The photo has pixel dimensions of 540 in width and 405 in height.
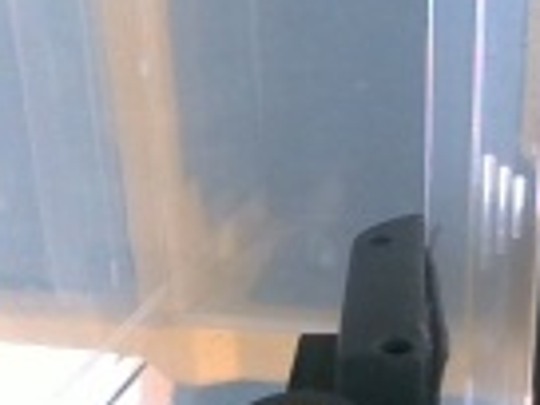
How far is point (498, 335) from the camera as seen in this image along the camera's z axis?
0.298ft

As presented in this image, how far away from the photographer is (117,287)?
0.581ft

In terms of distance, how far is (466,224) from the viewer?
0.090 m

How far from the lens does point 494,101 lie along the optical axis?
8.7cm

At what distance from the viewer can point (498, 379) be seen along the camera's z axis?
9.1cm
